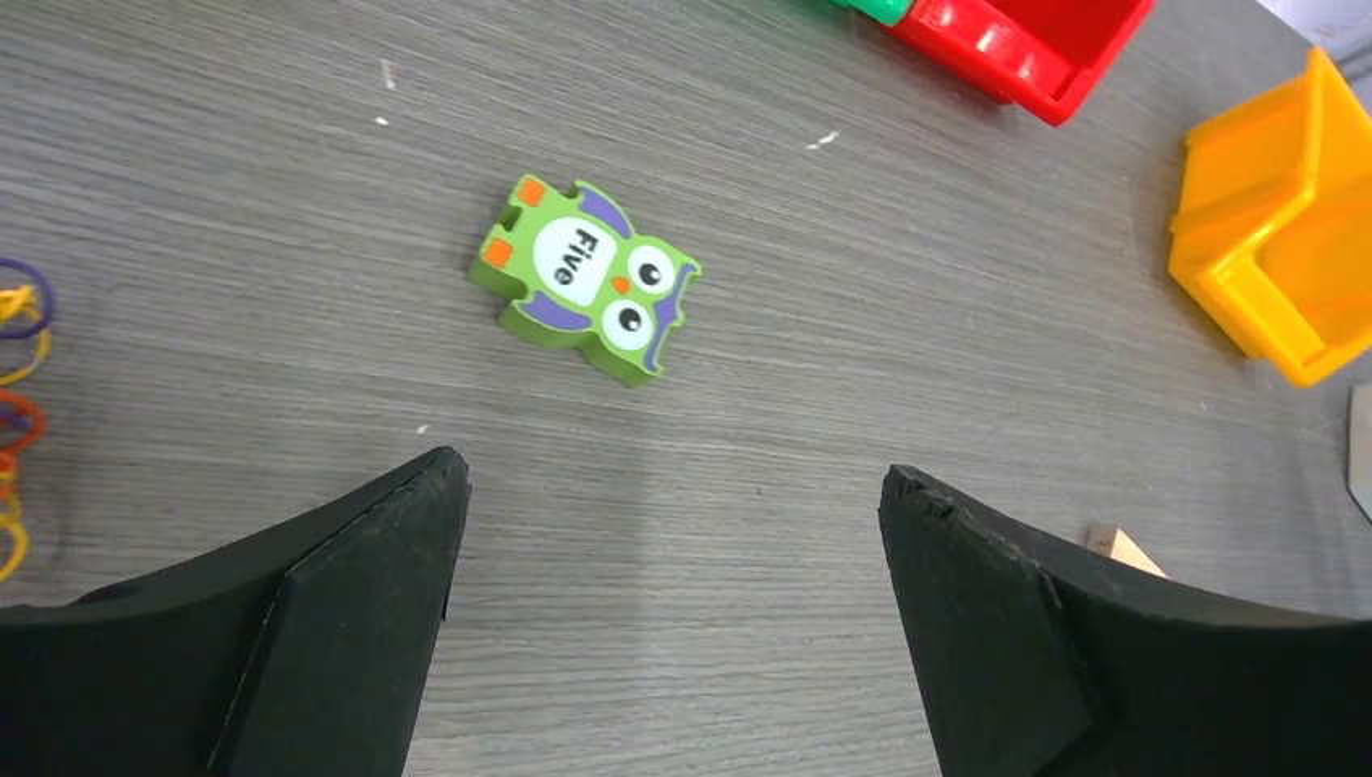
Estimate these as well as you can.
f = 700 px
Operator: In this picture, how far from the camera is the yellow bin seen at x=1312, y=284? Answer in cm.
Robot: 47.0 centimetres
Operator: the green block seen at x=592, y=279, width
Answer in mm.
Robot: 68 millimetres
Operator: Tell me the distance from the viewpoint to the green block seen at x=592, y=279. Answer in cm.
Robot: 22.9 centimetres
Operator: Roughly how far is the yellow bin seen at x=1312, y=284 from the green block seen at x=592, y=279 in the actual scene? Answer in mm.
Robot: 517 millimetres
